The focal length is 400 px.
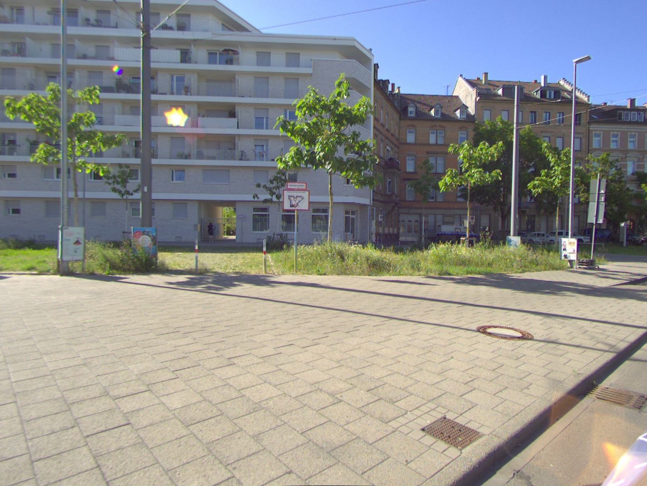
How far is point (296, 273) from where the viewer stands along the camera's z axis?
11473 mm

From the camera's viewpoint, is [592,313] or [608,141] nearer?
[592,313]

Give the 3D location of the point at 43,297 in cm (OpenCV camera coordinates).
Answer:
(-508, 96, 736)

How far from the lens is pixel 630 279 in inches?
518

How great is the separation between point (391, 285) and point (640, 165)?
205 feet

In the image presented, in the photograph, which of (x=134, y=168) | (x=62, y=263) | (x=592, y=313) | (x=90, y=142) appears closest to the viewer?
(x=592, y=313)

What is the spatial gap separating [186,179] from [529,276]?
31360mm

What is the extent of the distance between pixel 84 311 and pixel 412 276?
808cm

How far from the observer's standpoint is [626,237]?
42305 mm

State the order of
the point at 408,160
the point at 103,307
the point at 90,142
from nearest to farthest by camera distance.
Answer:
the point at 103,307, the point at 90,142, the point at 408,160

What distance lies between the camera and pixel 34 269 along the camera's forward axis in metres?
11.8

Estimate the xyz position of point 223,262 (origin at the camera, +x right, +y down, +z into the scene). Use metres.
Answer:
(-3.60, 0.67, 14.58)

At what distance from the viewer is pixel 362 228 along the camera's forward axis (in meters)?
41.1

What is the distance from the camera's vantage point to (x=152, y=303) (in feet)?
22.9

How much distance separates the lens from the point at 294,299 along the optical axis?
762 centimetres

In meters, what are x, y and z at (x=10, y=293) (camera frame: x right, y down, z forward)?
(-5.98, 0.93, 7.77)

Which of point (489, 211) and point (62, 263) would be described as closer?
point (62, 263)

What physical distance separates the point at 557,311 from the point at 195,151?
3444 centimetres

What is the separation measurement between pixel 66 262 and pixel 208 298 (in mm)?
5495

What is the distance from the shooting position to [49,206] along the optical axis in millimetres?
36916

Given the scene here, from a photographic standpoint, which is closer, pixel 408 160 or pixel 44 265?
pixel 44 265

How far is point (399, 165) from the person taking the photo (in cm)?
4687

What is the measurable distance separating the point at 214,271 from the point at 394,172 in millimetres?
36852
